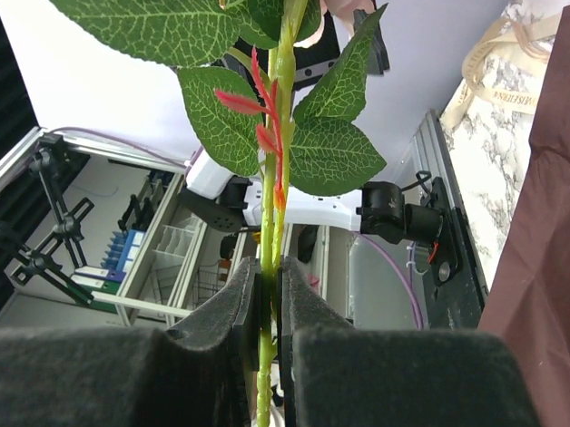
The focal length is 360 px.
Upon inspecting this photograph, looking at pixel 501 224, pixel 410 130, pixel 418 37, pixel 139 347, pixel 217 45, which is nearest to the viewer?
pixel 139 347

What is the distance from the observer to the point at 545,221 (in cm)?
36.5

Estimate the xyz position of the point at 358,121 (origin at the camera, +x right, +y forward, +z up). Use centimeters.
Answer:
(16.6, 80.9, 20.8)

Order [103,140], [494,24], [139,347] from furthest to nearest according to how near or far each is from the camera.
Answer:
[103,140]
[494,24]
[139,347]

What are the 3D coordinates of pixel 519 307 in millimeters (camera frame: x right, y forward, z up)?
(253, 375, -102)

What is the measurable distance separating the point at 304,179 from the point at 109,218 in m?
3.026

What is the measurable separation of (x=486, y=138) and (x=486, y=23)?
0.247 meters

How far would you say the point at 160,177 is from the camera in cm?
299.3

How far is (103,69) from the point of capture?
0.770 m

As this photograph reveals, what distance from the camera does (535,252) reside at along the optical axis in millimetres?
371

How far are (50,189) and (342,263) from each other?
2135 millimetres

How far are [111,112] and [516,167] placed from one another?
2.767 ft

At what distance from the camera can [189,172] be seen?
56.8 centimetres

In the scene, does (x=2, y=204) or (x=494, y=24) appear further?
(x=2, y=204)

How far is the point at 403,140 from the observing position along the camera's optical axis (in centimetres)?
83.3

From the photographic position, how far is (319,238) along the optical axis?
290.3cm

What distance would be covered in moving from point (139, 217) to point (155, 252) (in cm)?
39.5

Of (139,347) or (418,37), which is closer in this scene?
(139,347)

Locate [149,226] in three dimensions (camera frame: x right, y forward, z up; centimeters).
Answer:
(-97.2, 255.1, -9.2)

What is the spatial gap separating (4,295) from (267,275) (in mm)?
3244

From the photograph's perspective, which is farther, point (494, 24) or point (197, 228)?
point (197, 228)

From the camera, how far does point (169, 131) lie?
34.60 inches

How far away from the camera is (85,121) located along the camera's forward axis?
886 millimetres
